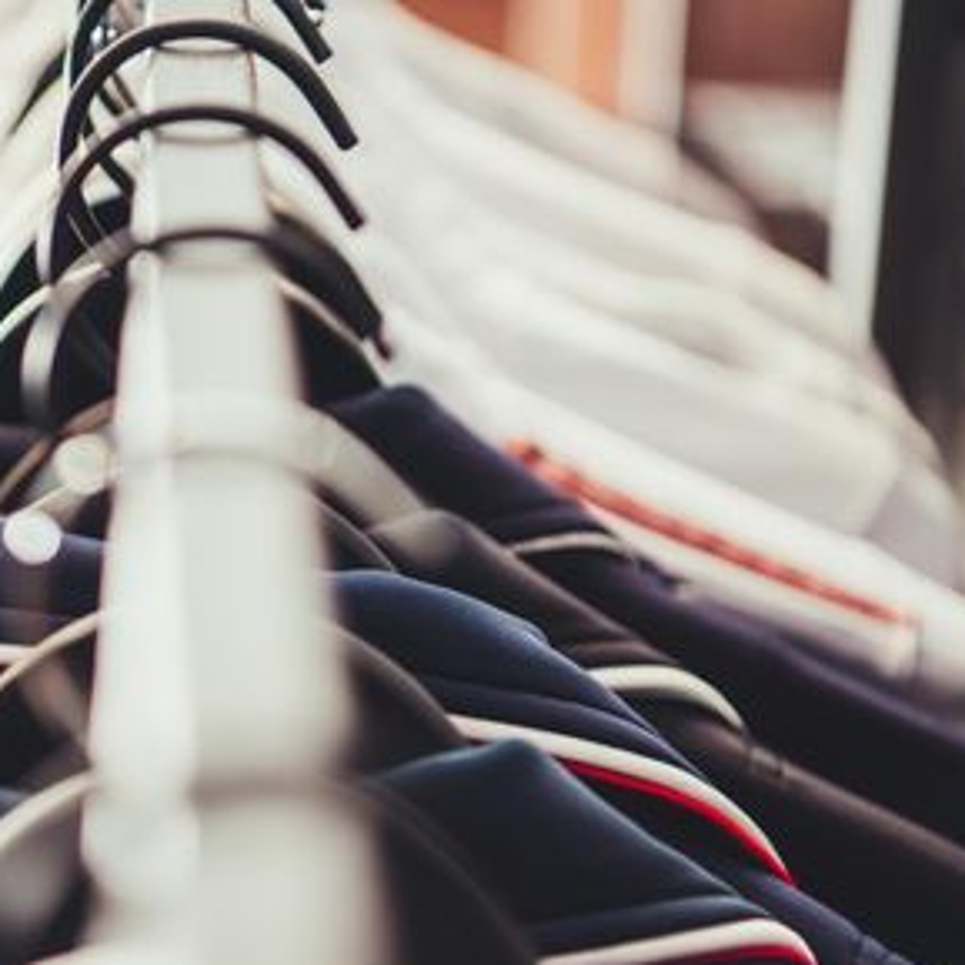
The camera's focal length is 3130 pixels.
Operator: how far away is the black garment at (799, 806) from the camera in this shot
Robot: 78.3 centimeters
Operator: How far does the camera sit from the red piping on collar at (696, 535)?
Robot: 88.3 centimeters
